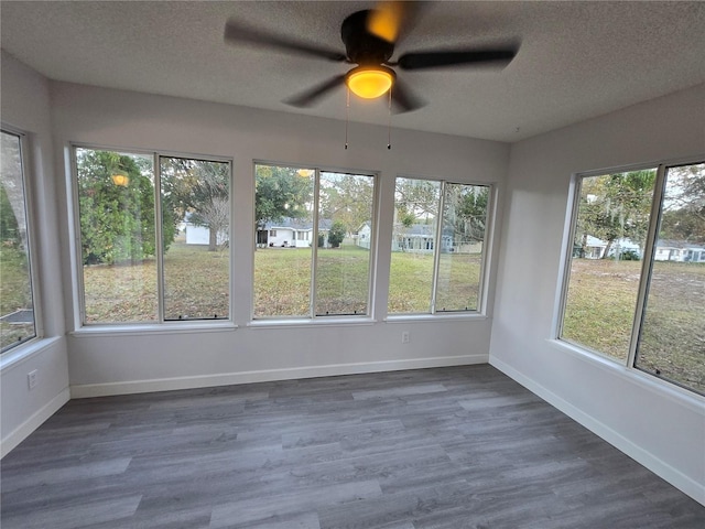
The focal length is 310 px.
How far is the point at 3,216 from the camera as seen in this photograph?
6.84 ft

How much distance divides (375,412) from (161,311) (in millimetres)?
2150

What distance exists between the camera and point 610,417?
2.43 m

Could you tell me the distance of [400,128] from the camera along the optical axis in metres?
3.12

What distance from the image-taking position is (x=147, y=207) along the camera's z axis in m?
2.73

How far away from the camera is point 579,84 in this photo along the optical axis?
206 centimetres

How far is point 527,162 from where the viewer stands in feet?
10.7

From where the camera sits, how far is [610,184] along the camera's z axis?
258 cm

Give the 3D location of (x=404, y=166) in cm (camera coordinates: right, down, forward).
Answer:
(55, -102, 321)

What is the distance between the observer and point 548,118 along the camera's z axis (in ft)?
8.82

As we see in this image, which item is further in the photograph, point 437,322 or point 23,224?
point 437,322

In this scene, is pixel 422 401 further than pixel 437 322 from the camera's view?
No

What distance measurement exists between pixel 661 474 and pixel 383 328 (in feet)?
7.53

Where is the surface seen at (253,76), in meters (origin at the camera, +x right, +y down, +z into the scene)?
(-0.69, -1.32, 2.16)

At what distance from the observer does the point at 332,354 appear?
3.27 metres

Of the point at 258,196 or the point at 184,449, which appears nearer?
the point at 184,449

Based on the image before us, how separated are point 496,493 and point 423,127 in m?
3.03

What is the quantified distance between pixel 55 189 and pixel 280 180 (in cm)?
176

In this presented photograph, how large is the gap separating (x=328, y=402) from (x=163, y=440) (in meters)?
1.28

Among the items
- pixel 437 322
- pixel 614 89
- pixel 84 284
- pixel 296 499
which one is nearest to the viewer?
pixel 296 499

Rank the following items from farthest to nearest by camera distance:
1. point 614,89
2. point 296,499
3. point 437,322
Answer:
point 437,322
point 614,89
point 296,499

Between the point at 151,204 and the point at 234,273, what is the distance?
0.93 metres

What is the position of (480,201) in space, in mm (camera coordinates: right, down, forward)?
(1497, -739, 3586)
